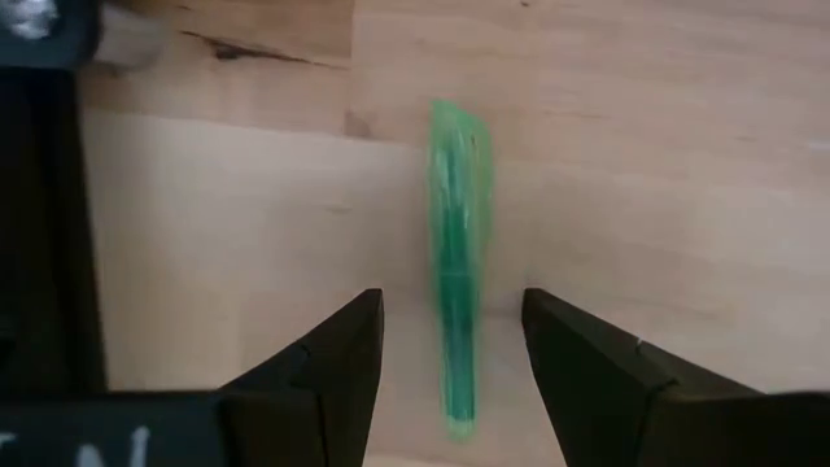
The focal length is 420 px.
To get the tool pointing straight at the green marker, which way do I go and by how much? left by 0.1 cm / up by 1.2 cm
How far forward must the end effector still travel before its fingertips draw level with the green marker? 0.6 cm
